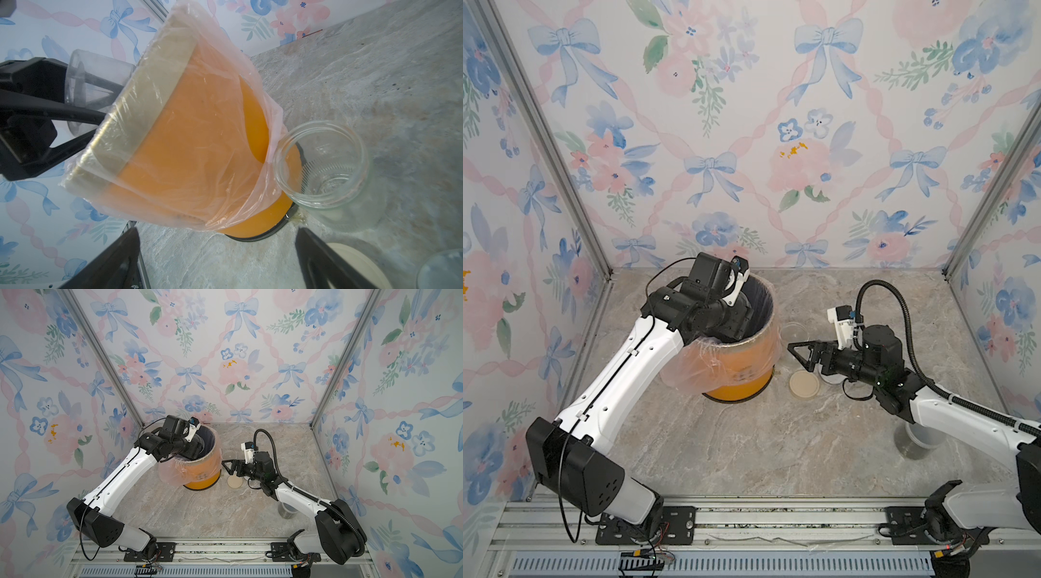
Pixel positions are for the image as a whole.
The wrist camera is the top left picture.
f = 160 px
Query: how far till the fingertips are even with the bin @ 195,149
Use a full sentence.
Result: Only counting the approach direction, the bin @ 195,149 is forward of the fingertip plane by 0.059 meters.
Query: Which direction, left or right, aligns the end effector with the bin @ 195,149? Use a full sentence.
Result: Horizontally, the bin @ 195,149 is offset from the gripper to the left.
